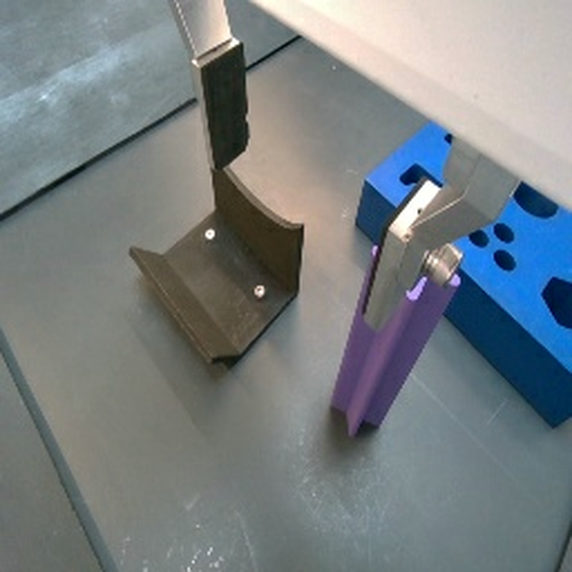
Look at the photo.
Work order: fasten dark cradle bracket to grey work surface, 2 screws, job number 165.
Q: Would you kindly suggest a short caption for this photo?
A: Robot gripper beside a purple prism
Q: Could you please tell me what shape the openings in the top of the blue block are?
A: Various, including round and angular holes
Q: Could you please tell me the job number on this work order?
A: Job number 165
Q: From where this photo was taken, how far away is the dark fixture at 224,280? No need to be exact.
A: 34 centimetres
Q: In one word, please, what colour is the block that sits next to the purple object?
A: Blue
